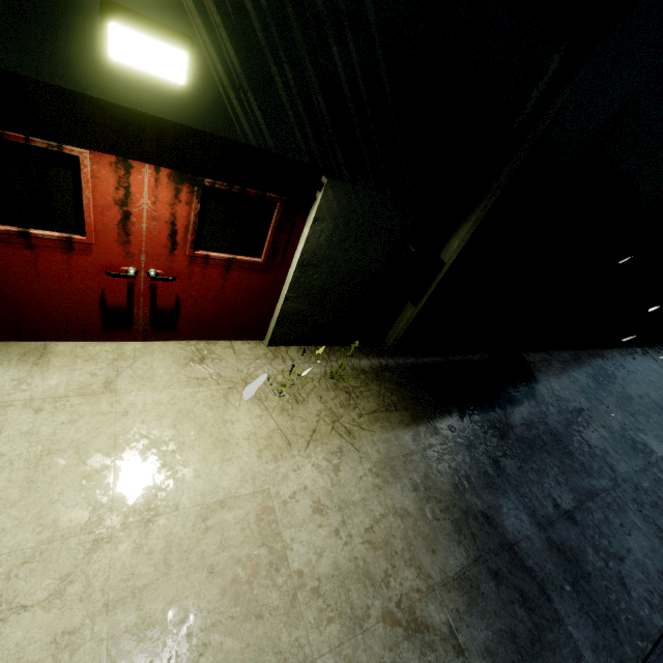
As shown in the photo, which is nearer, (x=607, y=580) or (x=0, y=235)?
(x=0, y=235)

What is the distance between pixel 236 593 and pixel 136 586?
697 millimetres

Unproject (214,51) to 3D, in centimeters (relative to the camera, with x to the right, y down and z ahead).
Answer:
(-79, -189, 223)

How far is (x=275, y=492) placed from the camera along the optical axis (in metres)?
3.13

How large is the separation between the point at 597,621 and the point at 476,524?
1408 millimetres

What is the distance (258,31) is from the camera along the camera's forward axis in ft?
7.38

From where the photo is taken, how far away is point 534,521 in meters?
4.04

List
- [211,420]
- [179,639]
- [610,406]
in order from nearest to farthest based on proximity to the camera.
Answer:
[179,639]
[211,420]
[610,406]

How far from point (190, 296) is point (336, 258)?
1697 mm

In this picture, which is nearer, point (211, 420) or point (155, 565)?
point (155, 565)

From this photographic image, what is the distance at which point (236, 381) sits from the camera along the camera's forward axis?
391cm

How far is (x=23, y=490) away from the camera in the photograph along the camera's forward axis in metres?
2.46

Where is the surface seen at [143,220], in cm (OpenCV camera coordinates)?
(-165, -98, 292)

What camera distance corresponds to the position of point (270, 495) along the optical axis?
10.2ft

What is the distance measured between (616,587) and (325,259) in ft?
16.5

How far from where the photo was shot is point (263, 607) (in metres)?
2.48

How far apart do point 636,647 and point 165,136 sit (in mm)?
6455

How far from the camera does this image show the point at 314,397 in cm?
418

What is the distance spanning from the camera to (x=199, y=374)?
149 inches

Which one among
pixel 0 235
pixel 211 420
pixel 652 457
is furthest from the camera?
pixel 652 457

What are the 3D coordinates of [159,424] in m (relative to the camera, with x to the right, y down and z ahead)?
(-1.66, 0.89, 3.20)

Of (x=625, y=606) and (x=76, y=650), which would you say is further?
(x=625, y=606)

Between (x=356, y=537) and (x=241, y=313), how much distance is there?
2721 mm
